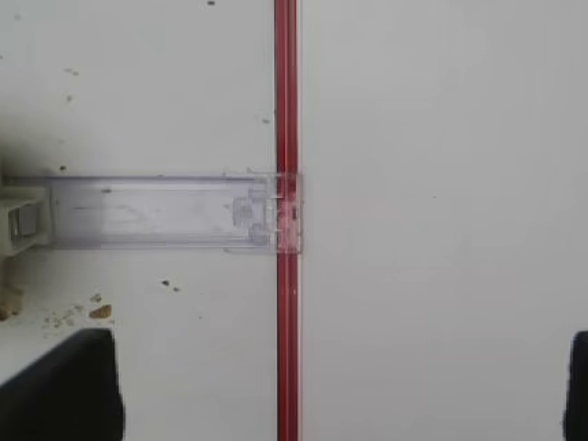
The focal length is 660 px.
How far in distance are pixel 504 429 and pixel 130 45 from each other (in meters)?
0.260

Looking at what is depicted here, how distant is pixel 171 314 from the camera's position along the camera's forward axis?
0.328m

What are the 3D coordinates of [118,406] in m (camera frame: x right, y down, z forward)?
(-0.031, 0.032, 0.121)

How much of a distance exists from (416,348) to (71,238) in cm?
17.4

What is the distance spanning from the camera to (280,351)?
1.087 ft

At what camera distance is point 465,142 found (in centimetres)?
31.0

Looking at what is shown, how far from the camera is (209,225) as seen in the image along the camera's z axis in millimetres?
319

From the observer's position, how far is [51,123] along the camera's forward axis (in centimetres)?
31.0

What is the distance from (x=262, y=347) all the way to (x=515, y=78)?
177 millimetres

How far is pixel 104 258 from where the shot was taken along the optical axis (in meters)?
0.323

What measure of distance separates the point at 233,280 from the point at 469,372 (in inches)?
4.99

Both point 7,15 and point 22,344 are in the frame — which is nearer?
point 7,15

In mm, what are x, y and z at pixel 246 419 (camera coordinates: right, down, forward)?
(-23, 99, 338)

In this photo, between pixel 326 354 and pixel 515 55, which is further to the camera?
pixel 326 354

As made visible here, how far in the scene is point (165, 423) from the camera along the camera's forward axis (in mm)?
338

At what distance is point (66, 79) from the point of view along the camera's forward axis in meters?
0.306

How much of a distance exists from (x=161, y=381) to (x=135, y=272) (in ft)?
0.183

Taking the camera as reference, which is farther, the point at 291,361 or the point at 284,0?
the point at 291,361

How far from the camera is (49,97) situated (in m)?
0.308

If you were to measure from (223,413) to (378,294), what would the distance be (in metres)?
0.097

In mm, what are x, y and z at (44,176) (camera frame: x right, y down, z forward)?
(-113, -20, 315)
